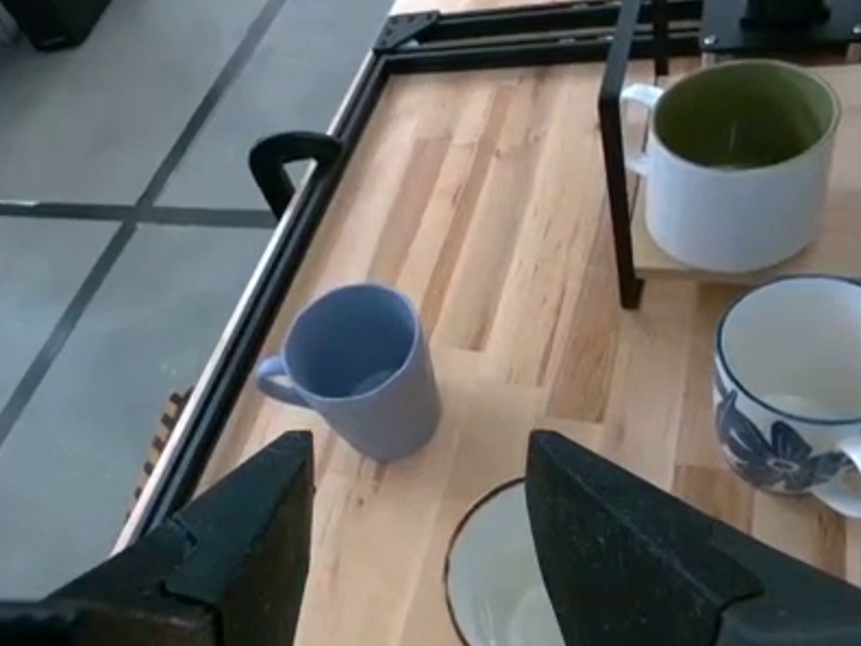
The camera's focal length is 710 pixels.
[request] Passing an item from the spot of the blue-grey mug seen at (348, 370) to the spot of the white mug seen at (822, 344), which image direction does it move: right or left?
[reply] right
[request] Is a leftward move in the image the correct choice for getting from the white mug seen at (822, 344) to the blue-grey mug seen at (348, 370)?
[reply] yes
